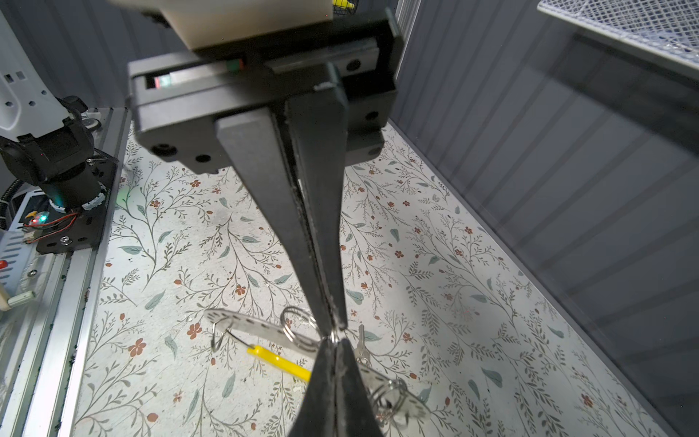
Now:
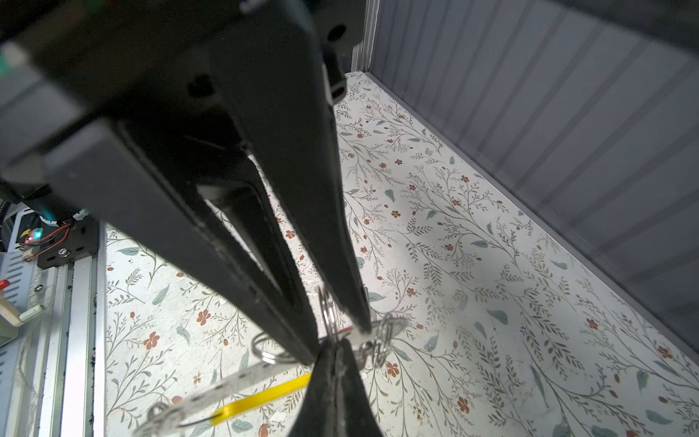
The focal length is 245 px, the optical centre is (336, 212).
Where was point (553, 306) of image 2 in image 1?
[549, 375]
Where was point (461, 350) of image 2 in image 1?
[453, 408]
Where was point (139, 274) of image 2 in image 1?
[137, 274]
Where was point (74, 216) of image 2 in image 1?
[83, 206]
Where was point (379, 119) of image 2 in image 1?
[391, 160]
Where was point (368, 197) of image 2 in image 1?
[373, 233]
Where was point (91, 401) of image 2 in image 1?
[61, 405]
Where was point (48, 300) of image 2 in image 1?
[39, 287]
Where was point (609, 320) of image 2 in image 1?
[604, 399]
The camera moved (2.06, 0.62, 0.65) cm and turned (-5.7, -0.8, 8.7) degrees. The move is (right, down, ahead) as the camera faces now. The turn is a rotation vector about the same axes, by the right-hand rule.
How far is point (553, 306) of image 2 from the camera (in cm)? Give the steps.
Same point in image 1: (549, 375)
Lens distortion: small, but non-square pixels can throw off triangulation
Depth by eye ≈ 38.2 cm
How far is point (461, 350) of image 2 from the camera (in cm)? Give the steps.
Same point in image 1: (453, 408)
Lens distortion: small, but non-square pixels can throw off triangulation
Depth by eye ≈ 33.8 cm
